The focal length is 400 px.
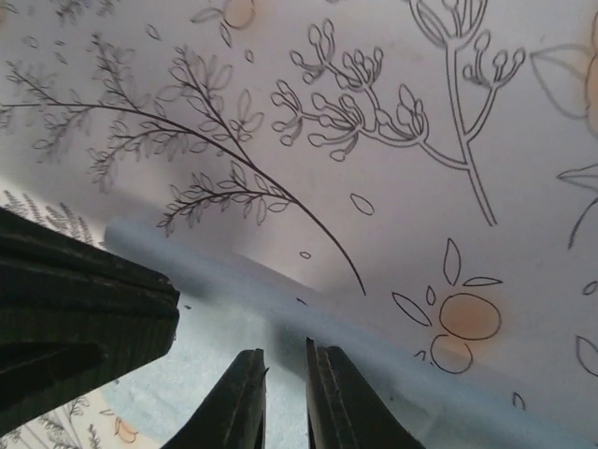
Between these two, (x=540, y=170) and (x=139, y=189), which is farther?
(x=139, y=189)

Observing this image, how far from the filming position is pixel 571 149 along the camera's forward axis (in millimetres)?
81

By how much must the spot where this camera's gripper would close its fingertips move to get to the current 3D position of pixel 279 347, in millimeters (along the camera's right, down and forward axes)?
(-4, -3, 8)

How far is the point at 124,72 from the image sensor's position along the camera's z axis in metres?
0.117

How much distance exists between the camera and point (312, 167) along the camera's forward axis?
10.1 centimetres

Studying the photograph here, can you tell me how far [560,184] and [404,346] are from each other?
1.93 inches

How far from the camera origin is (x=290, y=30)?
0.098 metres

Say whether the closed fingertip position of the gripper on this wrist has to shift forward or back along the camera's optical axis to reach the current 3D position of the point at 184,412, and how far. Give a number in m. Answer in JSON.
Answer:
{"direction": "forward", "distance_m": 0.028}

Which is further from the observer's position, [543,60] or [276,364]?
[276,364]

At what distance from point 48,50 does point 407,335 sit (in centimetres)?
14.0

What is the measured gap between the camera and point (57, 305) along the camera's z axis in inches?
2.62

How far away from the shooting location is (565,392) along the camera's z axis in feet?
0.284

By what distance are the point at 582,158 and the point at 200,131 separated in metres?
0.090

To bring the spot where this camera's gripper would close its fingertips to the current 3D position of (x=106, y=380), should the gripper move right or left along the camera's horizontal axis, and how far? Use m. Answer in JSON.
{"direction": "left", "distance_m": 0.040}

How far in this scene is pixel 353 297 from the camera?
0.331 ft

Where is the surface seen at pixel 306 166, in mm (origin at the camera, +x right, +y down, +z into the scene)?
(2, -15, 101)

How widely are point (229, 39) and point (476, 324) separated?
3.64 inches

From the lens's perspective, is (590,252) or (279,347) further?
(279,347)

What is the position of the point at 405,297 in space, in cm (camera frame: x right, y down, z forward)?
(2.5, 1.8, 9.6)

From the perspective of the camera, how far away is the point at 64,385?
0.079m

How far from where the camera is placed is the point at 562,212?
0.083m

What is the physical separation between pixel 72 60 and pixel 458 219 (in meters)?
0.123

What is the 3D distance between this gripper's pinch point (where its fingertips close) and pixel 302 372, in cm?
0.7

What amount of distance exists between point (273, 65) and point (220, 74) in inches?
0.61

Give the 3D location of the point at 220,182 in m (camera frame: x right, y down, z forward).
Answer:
(-0.022, -0.011, 0.110)
